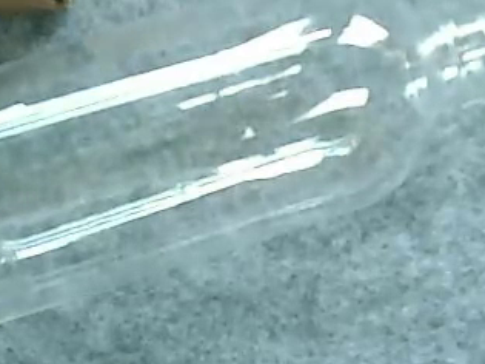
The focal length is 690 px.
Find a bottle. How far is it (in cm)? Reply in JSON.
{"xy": [11, 188], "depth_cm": 14.3}
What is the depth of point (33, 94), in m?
0.14
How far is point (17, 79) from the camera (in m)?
0.15
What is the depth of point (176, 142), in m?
0.14
